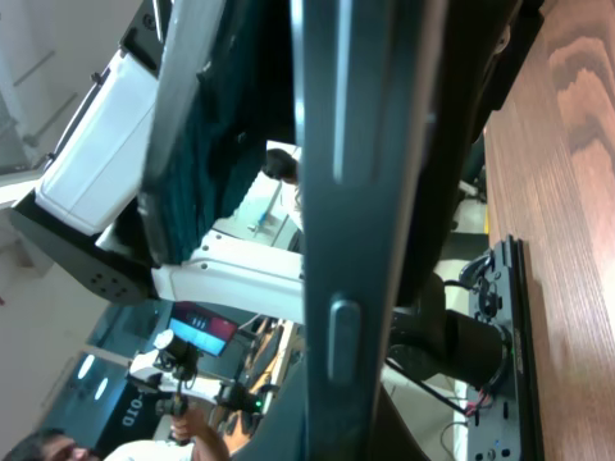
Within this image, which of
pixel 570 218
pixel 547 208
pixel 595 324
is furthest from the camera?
pixel 547 208

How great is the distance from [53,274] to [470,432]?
12.435 feet

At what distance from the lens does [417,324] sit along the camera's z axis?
340mm

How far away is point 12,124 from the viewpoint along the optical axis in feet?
9.170

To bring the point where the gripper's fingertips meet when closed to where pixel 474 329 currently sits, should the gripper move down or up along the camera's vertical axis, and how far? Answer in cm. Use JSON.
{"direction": "down", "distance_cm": 5.8}

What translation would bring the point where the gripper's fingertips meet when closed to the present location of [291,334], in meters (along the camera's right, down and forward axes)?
(-0.060, 0.333, 1.378)

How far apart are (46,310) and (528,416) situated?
3769 millimetres

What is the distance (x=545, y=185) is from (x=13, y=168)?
3.422 m

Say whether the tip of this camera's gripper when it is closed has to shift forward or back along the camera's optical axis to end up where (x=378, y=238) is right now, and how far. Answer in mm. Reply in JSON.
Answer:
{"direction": "back", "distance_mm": 42}

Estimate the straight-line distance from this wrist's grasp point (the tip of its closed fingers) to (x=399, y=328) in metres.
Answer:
0.260

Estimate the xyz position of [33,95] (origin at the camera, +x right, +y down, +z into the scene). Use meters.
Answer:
(-1.779, -0.883, 2.813)

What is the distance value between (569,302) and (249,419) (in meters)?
1.206

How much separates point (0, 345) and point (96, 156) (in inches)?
144.48

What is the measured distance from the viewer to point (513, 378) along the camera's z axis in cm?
36.0

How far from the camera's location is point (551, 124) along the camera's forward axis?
1.639 feet

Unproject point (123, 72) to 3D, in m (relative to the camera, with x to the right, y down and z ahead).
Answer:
(-0.101, -0.088, 0.235)

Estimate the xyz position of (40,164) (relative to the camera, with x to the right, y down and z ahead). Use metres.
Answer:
(-1.923, -0.478, 3.116)

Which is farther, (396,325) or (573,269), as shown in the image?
(573,269)

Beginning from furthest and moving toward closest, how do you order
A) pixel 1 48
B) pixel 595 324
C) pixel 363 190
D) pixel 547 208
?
pixel 1 48 → pixel 547 208 → pixel 595 324 → pixel 363 190

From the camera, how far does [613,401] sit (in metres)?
0.291

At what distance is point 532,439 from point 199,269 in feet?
1.040

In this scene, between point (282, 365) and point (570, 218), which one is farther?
point (282, 365)

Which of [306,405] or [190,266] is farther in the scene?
[190,266]

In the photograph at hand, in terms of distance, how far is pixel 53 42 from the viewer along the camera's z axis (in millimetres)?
2751

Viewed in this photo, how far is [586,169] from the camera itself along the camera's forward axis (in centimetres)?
41.1

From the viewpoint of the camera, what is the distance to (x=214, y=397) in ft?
4.285

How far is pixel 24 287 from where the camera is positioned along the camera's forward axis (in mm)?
3336
